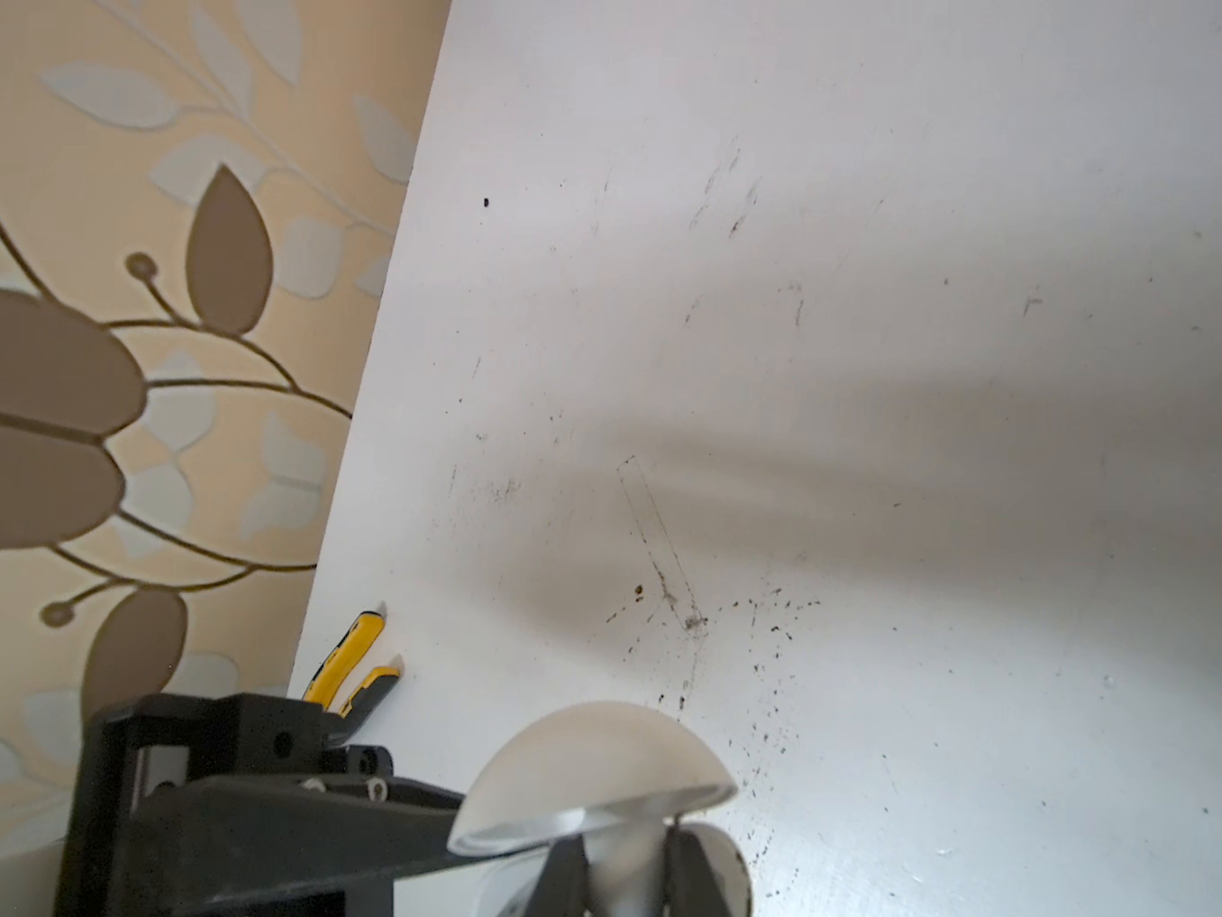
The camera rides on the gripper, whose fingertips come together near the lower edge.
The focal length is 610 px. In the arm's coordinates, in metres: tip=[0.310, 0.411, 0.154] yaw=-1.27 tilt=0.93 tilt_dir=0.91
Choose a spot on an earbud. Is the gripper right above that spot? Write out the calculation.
Earbud: at (624, 904)
Spot straight below the gripper: (619, 871)
Error right in the picture ≈ 0.003 m
Error up in the picture ≈ -0.004 m
Picture right, in the arm's axes = (cos(yaw), sin(yaw)) = (cos(-1.27), sin(-1.27)) = (0.296, -0.955)
Picture up, in the arm's axes = (-sin(yaw), cos(yaw)) = (0.955, 0.296)
Move = error right × picture right + error up × picture up = 0.003 × (0.296, -0.955) + (-0.004) × (0.955, 0.296) = (-0.003, -0.004) m
New position = tip + move = (0.310, 0.411) + (-0.003, -0.004) = (0.307, 0.407) m
Distance to move = √((-0.003)² + (-0.004)²) = 0.005 m
Lined up (within 0.02 m)? 0.005 < 0.02, so yes
